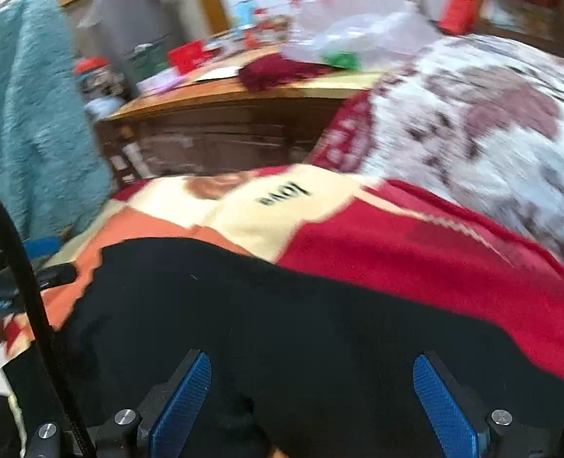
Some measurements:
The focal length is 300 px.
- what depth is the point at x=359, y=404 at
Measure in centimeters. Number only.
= 13.3
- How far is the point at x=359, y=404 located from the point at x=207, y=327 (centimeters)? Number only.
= 10.9
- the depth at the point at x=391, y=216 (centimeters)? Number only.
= 25.0
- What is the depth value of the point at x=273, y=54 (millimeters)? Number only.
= 864
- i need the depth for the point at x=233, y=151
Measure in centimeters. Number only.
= 93.1
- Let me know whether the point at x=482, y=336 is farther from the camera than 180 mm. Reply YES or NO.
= NO.
